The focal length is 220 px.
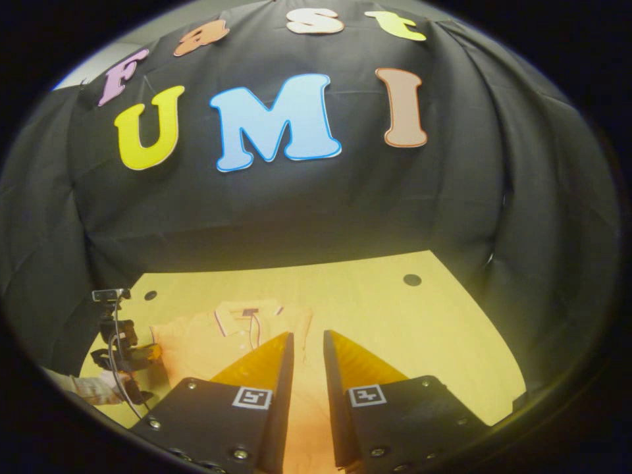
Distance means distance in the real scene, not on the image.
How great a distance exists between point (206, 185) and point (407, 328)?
751 mm

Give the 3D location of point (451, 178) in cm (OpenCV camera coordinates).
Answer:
(45.8, -22.5, 58.6)

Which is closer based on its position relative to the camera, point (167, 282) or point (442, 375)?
point (442, 375)

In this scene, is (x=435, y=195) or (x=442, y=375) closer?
(x=442, y=375)

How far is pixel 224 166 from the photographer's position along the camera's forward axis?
59.9cm

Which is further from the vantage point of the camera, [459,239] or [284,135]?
[459,239]

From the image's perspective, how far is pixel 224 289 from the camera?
61.3 cm

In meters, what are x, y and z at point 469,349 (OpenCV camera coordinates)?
(0.343, 0.277, 0.309)

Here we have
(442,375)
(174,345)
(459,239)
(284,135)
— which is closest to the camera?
(442,375)

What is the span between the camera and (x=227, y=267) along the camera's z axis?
75.6cm

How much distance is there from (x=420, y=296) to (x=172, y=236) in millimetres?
889

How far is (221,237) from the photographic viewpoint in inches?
27.60

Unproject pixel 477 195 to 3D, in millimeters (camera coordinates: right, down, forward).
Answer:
(577, -169, 580)

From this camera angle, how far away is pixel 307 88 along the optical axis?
49.2cm

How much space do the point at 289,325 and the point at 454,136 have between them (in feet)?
2.67

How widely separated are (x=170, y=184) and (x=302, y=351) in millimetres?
729

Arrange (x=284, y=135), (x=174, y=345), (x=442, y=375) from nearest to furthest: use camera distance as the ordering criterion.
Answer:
1. (x=442, y=375)
2. (x=174, y=345)
3. (x=284, y=135)

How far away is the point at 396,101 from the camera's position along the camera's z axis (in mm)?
491

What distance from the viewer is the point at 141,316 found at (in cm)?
46.5

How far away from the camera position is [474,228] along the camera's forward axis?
630mm

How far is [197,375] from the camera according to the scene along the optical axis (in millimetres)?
302

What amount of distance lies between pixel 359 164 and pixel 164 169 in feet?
2.21

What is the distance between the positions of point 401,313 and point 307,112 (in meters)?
0.68
